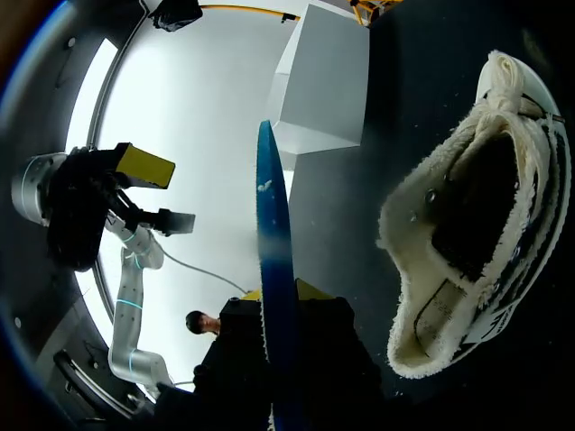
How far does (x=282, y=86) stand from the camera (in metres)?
0.545

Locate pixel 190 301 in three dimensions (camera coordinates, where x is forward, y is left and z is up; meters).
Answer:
(1.338, 0.811, -0.725)

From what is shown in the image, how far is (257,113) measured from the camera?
1283mm

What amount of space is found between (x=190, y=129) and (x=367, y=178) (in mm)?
1368

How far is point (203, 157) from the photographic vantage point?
1255 mm

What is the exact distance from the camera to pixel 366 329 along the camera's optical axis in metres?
0.213

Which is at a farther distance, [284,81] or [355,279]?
[284,81]

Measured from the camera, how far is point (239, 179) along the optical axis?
1.369 meters

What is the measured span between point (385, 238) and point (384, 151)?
181mm

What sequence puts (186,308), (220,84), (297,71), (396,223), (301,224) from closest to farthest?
(396,223) → (297,71) → (301,224) → (220,84) → (186,308)

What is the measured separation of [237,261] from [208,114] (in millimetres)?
1189

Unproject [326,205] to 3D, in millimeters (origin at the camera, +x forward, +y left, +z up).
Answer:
(392, -81, 22)

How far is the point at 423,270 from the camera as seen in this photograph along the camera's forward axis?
10.0 cm

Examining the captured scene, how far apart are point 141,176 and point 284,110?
223 mm

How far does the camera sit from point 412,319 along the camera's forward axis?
12.9cm

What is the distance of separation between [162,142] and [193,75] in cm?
58.8

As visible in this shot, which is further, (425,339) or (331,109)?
(331,109)

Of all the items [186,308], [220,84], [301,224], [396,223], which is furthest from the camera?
[186,308]

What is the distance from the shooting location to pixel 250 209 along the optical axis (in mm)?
1451

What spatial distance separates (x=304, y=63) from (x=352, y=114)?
116 mm

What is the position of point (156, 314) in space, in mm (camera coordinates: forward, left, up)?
(1242, 1175, -890)

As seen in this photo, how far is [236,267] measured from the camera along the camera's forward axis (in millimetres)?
1522

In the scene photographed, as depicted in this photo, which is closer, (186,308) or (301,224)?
(301,224)
